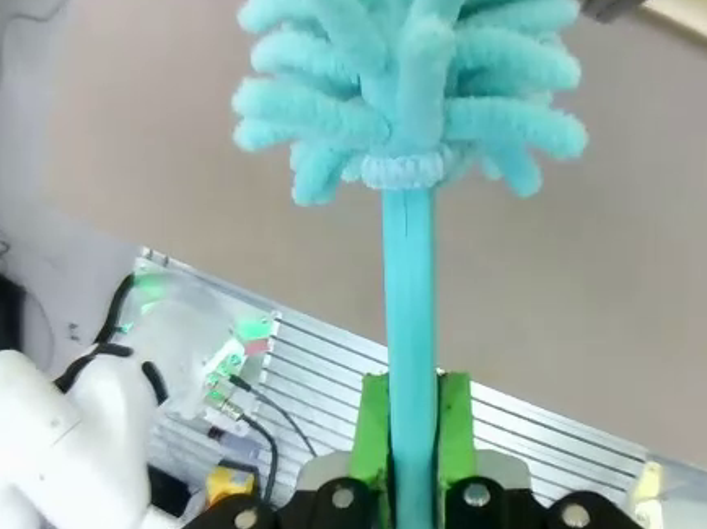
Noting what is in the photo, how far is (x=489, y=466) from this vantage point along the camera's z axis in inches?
4.38

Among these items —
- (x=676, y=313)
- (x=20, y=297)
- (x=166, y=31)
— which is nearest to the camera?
(x=676, y=313)

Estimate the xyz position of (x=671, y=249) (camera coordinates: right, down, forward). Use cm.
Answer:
(31.4, -1.6, 52.3)

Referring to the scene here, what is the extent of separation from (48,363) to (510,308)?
6.846ft

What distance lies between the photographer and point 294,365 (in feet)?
2.81

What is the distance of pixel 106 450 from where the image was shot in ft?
1.90

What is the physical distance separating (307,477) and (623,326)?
53.4cm

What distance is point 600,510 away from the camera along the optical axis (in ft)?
0.29

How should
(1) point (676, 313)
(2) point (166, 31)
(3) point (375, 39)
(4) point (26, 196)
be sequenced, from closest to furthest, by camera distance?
(3) point (375, 39) → (1) point (676, 313) → (2) point (166, 31) → (4) point (26, 196)

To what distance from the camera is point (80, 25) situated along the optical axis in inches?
24.35

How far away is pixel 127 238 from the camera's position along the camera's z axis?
697mm

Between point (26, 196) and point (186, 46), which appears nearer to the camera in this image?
point (186, 46)

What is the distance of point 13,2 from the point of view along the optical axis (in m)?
1.65

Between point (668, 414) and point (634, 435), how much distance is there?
4.7 centimetres

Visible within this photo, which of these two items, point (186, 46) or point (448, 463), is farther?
point (186, 46)

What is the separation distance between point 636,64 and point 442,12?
481 millimetres

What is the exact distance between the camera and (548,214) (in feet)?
1.80

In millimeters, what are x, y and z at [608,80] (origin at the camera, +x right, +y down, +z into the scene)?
(233, -172, 490)

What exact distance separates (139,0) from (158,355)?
43.2 centimetres

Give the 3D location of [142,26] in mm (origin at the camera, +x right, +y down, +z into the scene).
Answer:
(-241, -267, 599)

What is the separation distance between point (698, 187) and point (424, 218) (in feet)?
1.66

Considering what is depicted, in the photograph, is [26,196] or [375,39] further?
[26,196]

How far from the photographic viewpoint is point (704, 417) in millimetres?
566
